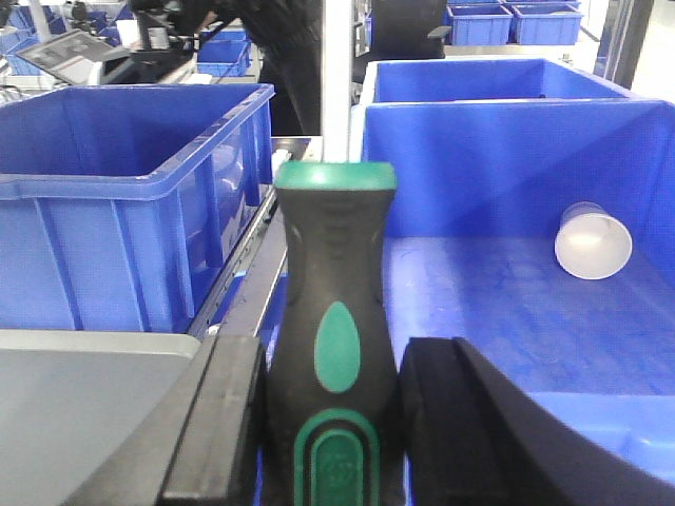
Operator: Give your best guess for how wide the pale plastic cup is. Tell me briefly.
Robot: About 8.0cm.
